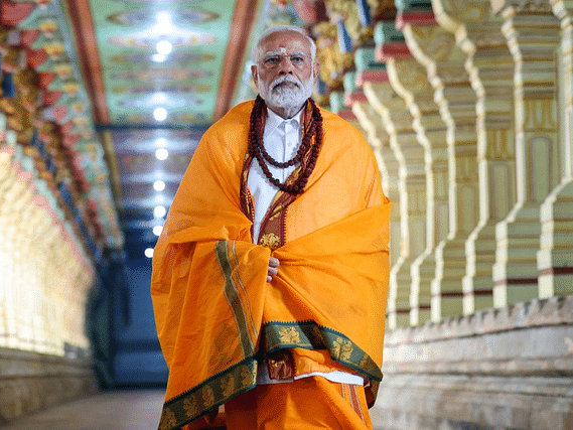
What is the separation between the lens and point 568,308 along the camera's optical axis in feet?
16.7

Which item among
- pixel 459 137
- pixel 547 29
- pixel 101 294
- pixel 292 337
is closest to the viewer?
pixel 292 337

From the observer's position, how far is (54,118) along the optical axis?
59.1 ft

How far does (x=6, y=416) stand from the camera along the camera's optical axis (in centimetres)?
1314

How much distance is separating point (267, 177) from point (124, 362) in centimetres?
3559

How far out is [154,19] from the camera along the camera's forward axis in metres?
15.7

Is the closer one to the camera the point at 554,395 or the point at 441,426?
the point at 554,395

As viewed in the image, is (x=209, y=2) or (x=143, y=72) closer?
(x=209, y=2)

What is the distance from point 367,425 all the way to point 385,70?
295 inches

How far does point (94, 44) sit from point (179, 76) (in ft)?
8.25

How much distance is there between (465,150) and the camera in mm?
8671

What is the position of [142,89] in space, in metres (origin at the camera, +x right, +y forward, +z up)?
(-2.39, 19.30, 2.08)

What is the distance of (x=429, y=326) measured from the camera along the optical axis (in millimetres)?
8355

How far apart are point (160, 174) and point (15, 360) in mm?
11570

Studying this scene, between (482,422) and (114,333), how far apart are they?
3459 cm

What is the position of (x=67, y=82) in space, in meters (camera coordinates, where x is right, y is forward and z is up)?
(-3.19, 17.00, 1.94)

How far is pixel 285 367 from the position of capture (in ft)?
12.5

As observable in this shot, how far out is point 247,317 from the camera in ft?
12.5

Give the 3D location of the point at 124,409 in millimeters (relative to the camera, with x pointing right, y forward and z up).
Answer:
(-2253, 16195, -2701)

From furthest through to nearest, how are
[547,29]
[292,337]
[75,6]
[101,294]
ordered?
[101,294] > [75,6] > [547,29] > [292,337]

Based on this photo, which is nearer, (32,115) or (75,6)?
(75,6)

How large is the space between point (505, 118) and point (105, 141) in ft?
51.0

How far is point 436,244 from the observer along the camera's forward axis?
9.89 m
